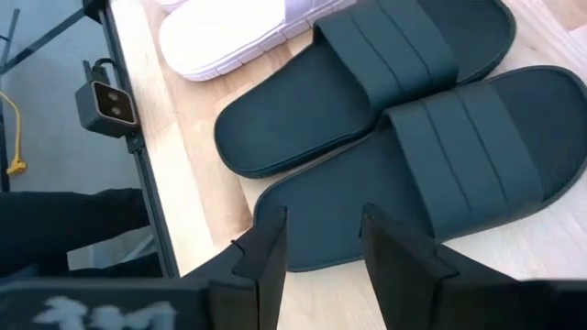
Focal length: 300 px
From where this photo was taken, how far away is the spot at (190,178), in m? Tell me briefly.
The spot at (190,178) has a depth from the camera of 0.301 m.
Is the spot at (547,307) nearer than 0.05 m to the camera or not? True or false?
True
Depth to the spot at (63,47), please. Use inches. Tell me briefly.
The z-distance from the camera to the spot at (63,47) is 65.1 in.
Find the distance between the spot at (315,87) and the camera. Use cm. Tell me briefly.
The estimated depth of the spot at (315,87) from the camera is 24.1 cm.
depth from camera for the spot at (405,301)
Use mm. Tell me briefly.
The z-distance from the camera to the spot at (405,301) is 71 mm.
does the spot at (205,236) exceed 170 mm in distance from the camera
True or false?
True
